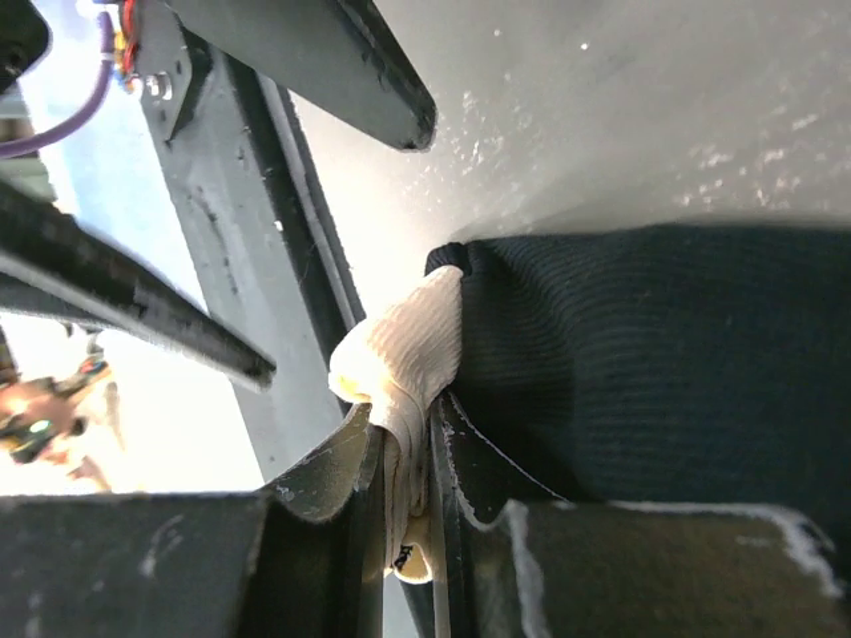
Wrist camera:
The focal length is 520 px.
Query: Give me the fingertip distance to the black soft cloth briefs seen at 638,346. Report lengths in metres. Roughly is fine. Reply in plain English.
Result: The black soft cloth briefs seen at 638,346 is located 0.07 m from the end effector's fingertips.
